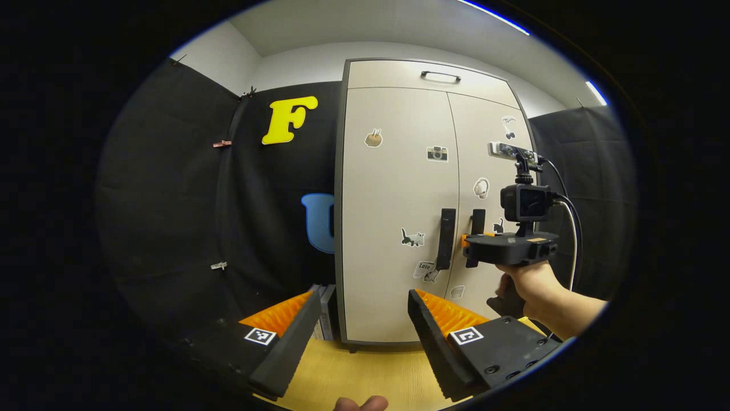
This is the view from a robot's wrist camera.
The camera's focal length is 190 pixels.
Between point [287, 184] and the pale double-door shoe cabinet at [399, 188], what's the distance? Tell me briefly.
Roughly 603 millimeters.
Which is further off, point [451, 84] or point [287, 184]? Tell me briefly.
Looks like point [287, 184].
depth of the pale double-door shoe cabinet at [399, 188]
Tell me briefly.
It's 383 millimeters away.
